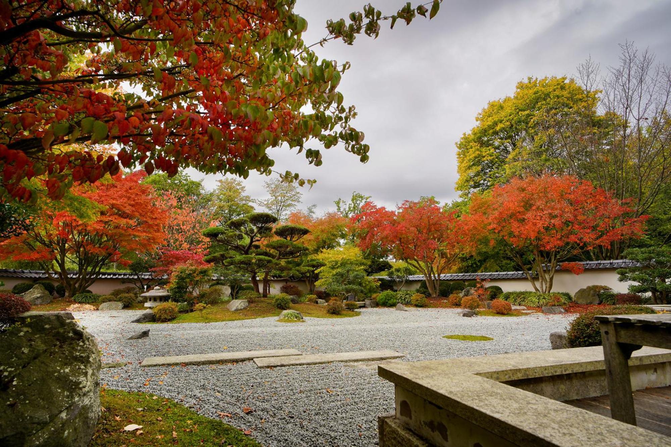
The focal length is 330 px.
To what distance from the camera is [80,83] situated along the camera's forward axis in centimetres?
241

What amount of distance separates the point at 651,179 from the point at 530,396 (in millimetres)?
18442

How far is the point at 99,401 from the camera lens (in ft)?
7.29

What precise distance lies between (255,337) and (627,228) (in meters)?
13.0

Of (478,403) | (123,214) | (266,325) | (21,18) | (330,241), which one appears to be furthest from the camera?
(330,241)

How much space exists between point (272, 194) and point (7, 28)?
21.8 m

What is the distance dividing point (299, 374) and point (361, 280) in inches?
467

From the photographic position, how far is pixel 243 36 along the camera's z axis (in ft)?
6.45

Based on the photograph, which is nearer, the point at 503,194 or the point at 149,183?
the point at 503,194

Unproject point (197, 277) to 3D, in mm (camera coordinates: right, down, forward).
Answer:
(-4835, 1899, 11664)

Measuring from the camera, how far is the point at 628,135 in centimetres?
1430

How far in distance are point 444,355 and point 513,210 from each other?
8786mm

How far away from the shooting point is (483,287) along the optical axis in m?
15.7

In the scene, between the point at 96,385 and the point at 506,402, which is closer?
the point at 506,402

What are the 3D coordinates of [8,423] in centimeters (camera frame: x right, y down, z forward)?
(-167, 102, 170)

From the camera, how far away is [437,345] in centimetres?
579

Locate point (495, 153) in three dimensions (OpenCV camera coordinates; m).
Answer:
(9.43, -4.11, 19.66)

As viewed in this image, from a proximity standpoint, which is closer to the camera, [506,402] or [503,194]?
[506,402]

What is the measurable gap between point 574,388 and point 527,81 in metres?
21.4

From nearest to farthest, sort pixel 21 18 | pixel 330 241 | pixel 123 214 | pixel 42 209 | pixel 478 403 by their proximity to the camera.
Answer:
pixel 478 403, pixel 21 18, pixel 42 209, pixel 123 214, pixel 330 241

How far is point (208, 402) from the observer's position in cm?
298

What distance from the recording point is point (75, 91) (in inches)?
78.8

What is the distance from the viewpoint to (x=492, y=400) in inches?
55.3
